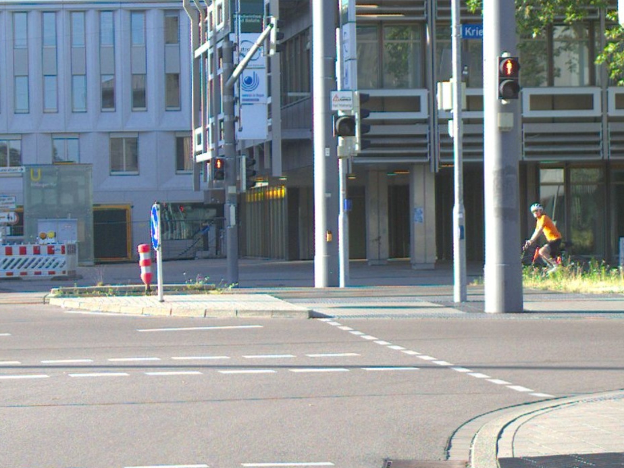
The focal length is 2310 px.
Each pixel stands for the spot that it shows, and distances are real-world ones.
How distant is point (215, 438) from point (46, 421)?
181 centimetres

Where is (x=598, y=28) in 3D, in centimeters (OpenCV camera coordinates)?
(836, -596, 6807)

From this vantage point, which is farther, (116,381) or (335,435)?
(116,381)

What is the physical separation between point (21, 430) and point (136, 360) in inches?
272

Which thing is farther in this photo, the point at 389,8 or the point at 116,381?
the point at 389,8

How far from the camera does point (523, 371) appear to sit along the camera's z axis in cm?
2139

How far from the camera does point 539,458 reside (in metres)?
14.0

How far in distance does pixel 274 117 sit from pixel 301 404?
1939 inches

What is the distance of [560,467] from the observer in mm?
13491

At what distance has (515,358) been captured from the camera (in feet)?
74.9

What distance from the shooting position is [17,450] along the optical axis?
1442cm

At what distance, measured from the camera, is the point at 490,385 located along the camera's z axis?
19751mm

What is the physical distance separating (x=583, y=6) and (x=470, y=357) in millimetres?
44818

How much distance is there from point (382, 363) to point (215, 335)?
422 centimetres

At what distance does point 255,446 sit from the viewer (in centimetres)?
1467

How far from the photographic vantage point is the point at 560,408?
17626 millimetres

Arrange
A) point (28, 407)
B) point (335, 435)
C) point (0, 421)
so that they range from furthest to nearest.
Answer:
point (28, 407) > point (0, 421) > point (335, 435)

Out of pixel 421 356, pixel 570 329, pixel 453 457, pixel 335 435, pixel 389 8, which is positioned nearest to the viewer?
pixel 453 457

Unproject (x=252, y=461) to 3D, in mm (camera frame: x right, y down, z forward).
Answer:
(-354, 1349, 13789)

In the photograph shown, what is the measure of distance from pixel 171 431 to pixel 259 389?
387 cm

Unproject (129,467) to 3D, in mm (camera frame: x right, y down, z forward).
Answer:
(-1064, 1352, 13441)

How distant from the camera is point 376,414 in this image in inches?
670

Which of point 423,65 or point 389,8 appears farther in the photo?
point 423,65
